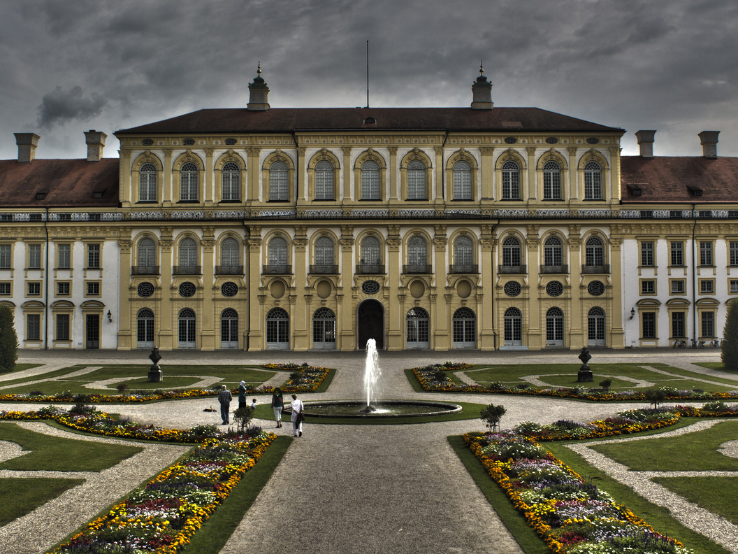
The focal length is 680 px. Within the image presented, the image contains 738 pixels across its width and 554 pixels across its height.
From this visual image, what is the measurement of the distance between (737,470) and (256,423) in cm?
1417

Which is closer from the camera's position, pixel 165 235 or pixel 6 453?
pixel 6 453

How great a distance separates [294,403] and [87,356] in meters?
35.2

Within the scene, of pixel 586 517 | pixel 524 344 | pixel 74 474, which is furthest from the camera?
pixel 524 344

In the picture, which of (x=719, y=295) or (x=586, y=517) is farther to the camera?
(x=719, y=295)

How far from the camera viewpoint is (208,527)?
38.6ft

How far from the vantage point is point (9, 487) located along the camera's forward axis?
14141 millimetres

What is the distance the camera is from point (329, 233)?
2229 inches

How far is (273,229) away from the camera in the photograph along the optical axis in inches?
2235

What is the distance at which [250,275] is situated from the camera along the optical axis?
5669 cm

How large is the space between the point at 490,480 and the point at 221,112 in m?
54.0

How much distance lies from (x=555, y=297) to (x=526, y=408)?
106 ft

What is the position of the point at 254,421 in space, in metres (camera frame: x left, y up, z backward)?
(3.88, -4.89, -23.19)

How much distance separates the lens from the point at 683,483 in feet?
48.0

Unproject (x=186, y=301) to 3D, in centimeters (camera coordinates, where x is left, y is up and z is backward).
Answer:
(1512, -205, -5677)

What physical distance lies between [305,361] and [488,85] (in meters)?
33.6

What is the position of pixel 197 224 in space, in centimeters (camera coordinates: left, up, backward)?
(1436, 442, -5716)

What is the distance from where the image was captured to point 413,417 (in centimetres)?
2338

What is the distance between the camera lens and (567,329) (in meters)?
56.2

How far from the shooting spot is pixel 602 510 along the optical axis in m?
12.0

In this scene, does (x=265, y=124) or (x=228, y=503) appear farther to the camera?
(x=265, y=124)

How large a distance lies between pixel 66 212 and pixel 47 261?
443 cm

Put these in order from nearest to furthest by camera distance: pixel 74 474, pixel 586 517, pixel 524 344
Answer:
pixel 586 517 < pixel 74 474 < pixel 524 344
